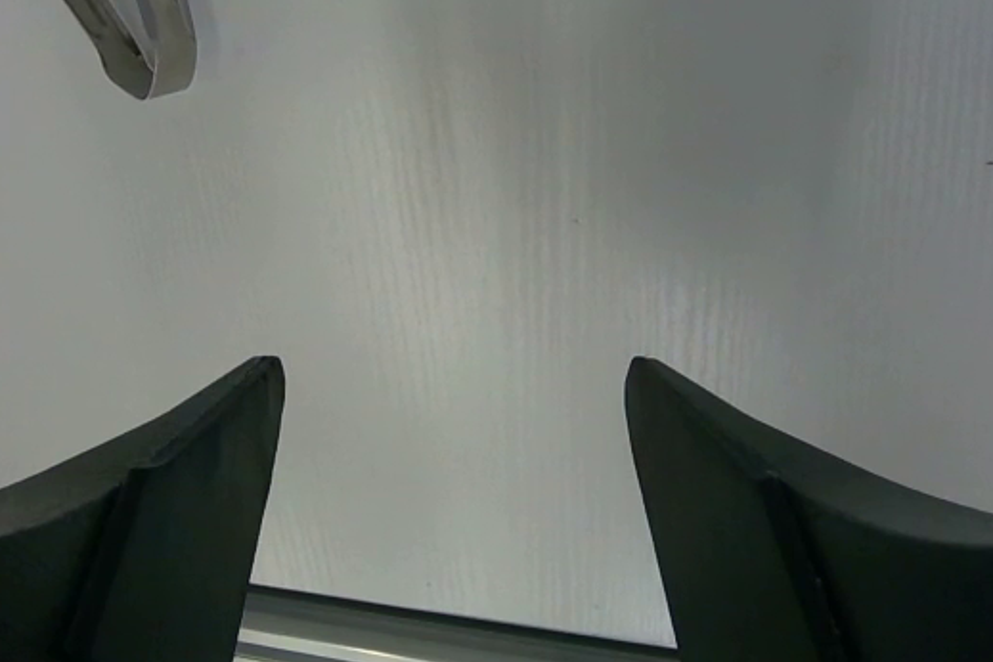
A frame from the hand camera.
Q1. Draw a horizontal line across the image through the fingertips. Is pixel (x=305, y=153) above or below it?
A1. Pixel (x=305, y=153) appears above the fingertips in the image.

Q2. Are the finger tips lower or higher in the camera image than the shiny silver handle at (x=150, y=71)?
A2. The finger tips are lower in the camera image.

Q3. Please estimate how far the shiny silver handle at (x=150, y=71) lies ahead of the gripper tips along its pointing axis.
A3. The shiny silver handle at (x=150, y=71): 0.136 metres.

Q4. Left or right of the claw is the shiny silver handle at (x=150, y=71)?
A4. Left!

